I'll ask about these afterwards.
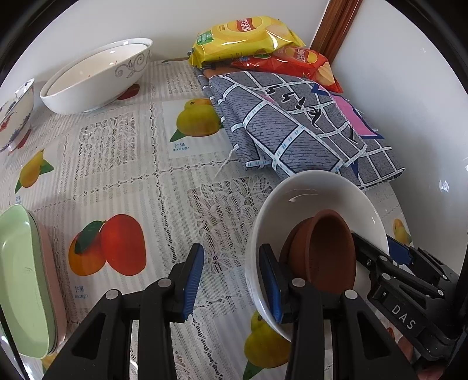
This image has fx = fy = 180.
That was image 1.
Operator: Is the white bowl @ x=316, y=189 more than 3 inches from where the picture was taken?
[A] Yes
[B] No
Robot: A
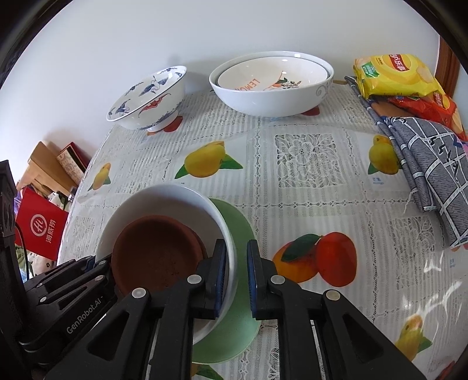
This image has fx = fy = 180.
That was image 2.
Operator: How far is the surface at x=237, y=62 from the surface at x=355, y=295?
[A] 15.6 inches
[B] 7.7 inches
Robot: A
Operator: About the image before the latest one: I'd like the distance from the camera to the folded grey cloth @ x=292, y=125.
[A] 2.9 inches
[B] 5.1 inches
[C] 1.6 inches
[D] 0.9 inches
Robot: B
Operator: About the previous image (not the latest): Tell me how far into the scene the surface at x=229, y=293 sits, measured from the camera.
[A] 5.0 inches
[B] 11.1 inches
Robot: A
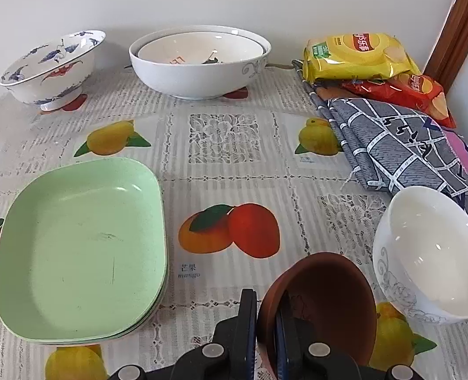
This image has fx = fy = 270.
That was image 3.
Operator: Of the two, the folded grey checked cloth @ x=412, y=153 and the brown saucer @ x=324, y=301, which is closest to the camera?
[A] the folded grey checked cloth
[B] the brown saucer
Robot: B
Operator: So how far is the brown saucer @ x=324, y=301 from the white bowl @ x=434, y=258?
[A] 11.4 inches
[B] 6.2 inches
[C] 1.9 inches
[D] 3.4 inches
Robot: B
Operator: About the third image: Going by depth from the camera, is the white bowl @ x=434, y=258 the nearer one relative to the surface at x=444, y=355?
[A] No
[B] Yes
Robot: A
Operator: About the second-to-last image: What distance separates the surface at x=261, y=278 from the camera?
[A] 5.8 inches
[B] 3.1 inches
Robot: B
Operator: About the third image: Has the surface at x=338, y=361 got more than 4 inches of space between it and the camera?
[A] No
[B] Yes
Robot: A
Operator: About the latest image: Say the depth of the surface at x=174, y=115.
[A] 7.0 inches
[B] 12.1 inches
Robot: B
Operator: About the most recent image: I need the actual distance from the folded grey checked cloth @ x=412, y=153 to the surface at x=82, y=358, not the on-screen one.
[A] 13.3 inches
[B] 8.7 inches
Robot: A
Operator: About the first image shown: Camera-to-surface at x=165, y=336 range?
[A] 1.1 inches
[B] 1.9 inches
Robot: B
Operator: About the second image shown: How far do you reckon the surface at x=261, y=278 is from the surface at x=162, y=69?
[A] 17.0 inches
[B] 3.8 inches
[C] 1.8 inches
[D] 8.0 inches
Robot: A
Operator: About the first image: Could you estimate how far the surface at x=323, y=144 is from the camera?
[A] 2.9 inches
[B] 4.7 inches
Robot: B
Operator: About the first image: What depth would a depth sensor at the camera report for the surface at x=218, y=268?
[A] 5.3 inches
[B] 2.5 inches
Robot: A
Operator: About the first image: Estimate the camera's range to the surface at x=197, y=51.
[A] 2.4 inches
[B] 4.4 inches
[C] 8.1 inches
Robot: C
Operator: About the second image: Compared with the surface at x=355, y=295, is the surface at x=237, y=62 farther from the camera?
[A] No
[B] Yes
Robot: B
